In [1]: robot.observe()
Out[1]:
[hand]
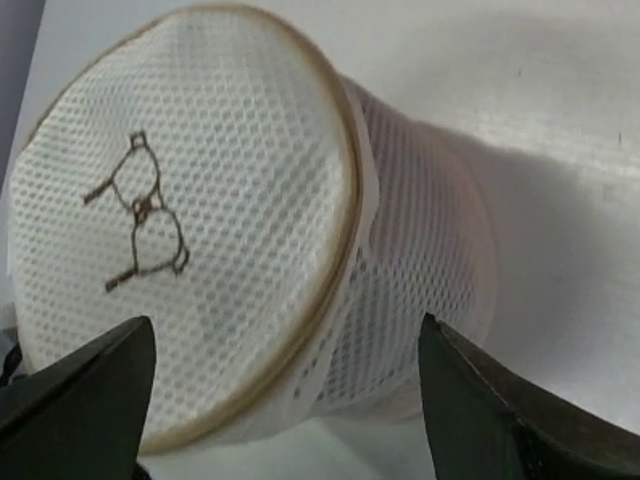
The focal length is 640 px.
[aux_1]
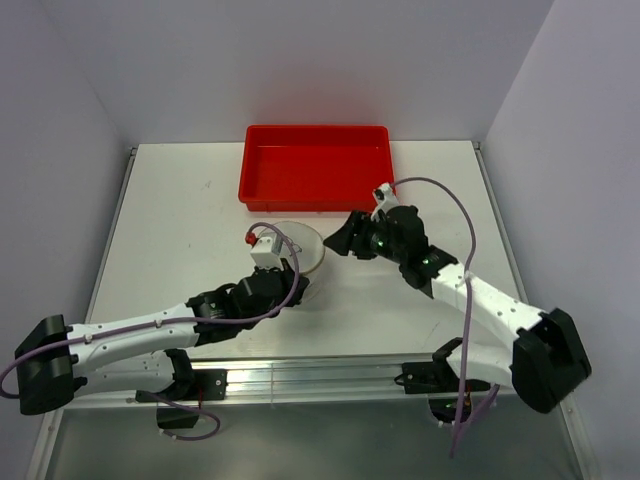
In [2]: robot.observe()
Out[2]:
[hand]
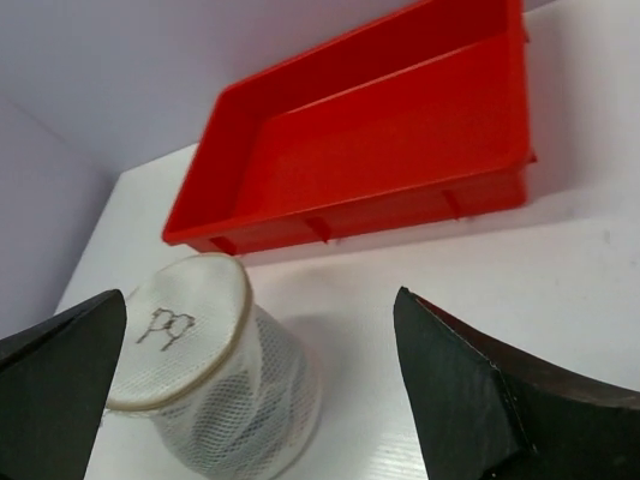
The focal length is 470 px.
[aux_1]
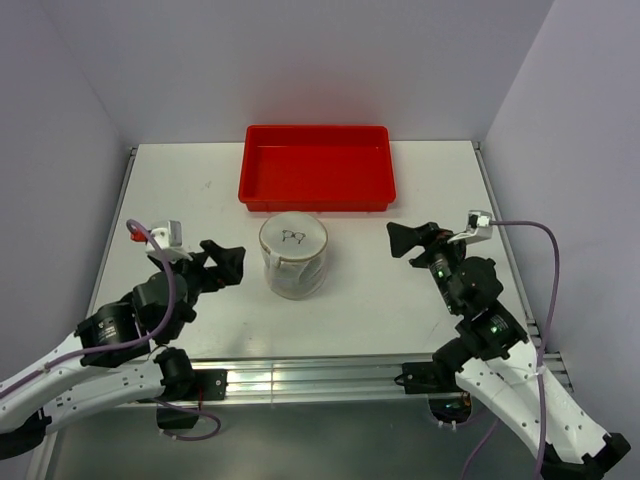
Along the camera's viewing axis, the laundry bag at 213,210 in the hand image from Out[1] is 20.6 centimeters out.
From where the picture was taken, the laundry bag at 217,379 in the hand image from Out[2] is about 34.9 centimeters away.
